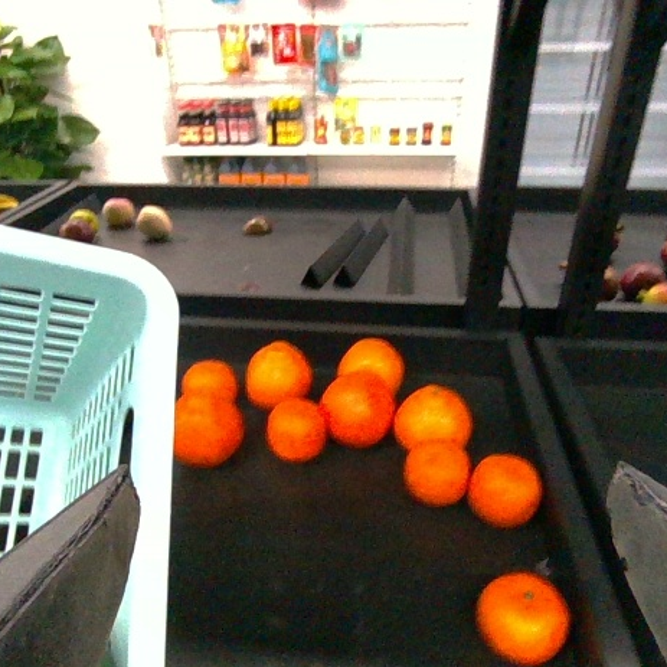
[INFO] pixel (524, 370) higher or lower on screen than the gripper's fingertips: higher
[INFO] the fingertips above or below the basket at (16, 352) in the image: below
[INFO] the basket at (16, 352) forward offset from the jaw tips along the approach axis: 24.9 centimetres
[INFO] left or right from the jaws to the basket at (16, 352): left
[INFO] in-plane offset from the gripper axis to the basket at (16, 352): left: 20.5 centimetres, down: 11.8 centimetres
